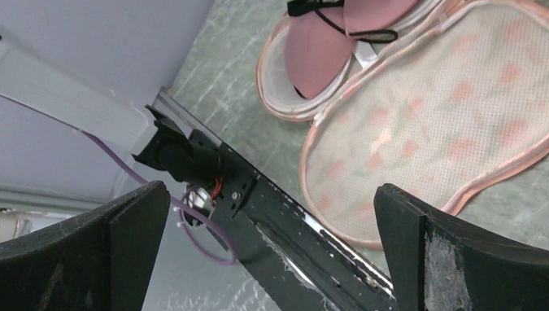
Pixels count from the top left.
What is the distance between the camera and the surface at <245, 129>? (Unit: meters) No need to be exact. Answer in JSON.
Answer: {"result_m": 0.58}
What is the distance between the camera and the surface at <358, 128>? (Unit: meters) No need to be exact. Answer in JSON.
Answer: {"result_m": 0.43}
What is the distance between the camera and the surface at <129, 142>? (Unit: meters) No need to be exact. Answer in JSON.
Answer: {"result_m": 0.45}
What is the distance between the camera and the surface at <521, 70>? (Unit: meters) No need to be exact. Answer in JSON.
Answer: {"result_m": 0.33}
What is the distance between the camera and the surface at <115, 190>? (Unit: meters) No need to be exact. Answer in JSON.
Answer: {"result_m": 0.81}
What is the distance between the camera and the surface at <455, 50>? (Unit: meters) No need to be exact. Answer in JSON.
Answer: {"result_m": 0.37}
